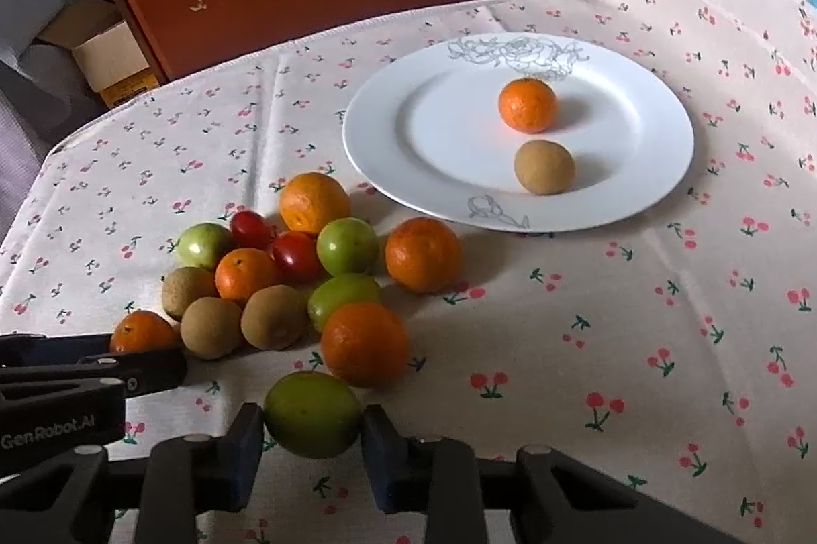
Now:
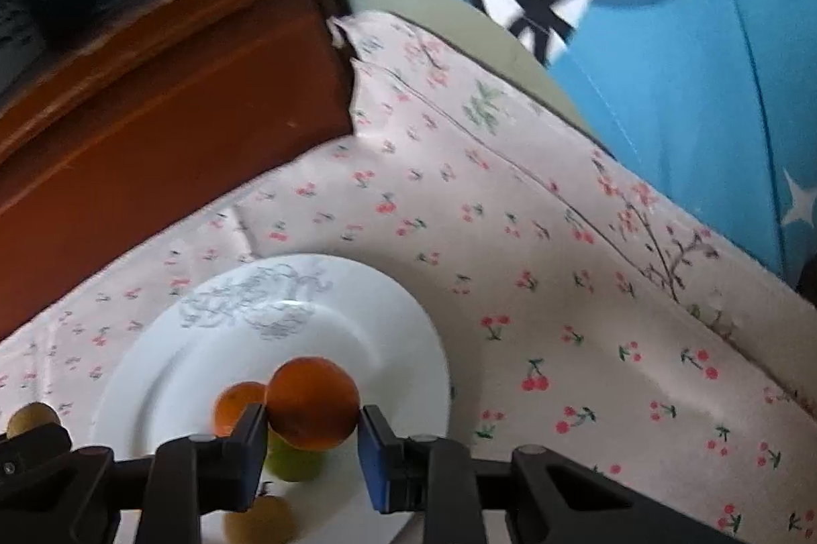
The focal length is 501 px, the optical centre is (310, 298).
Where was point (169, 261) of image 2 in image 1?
[422, 28]
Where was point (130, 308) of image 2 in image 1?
[380, 49]
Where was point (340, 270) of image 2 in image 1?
[596, 52]
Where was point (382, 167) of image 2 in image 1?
[618, 17]
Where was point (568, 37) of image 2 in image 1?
out of view
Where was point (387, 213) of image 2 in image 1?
[624, 41]
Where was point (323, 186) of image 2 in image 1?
[568, 14]
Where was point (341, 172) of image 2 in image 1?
[584, 9]
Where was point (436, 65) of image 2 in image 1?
out of view
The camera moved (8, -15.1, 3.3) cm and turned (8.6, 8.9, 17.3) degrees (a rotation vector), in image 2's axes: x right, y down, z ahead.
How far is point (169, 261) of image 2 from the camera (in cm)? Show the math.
Same point in image 1: (422, 28)
Lens distortion: too large to triangulate
Estimated depth ~ 37.6 cm
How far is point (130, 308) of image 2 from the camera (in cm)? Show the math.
Same point in image 1: (380, 49)
Lens distortion: too large to triangulate
Estimated depth ~ 35.9 cm
